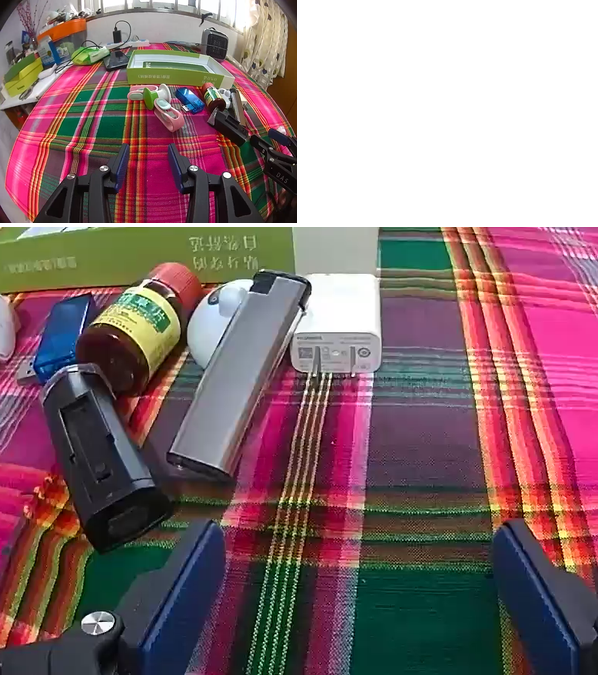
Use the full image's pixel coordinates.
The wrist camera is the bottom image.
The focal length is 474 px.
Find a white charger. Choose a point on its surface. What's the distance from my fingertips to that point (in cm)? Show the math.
Where the fingertips would meet: pixel (358, 537), depth ≈ 12.9 cm
White charger: pixel (340, 330), depth ≈ 16.1 cm
Ahead = object depth - fingertip depth = 16.1 - 12.9 = 3.2 cm
Right of the fingertips ≈ -0.6 cm
Down from the fingertips ≈ -6.3 cm
Straight-line distance = √(ahead² + right² + down²) = √(3.2² + (-0.6)² + (-6.3)²) = 7.1 cm
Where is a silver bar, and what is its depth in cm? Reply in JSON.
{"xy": [234, 382], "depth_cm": 14.4}
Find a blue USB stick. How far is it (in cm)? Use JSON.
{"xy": [61, 338], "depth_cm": 16.9}
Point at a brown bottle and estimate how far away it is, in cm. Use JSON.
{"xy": [137, 338], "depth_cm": 15.1}
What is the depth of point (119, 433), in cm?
12.7
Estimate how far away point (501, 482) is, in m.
0.137
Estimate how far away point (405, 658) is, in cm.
10.0
